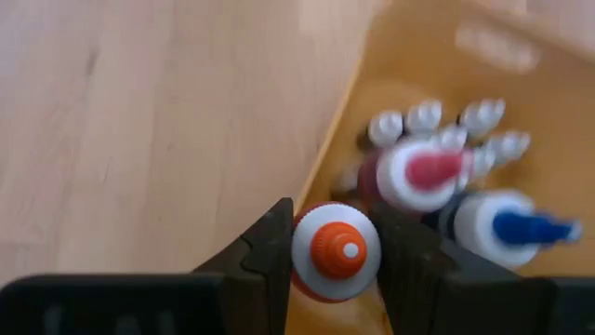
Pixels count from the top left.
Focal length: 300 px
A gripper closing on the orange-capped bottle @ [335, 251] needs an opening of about 2.5 centimeters.
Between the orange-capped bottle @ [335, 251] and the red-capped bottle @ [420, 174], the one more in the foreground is the orange-capped bottle.
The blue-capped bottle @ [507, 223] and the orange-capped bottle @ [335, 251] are 6.6 centimeters apart.
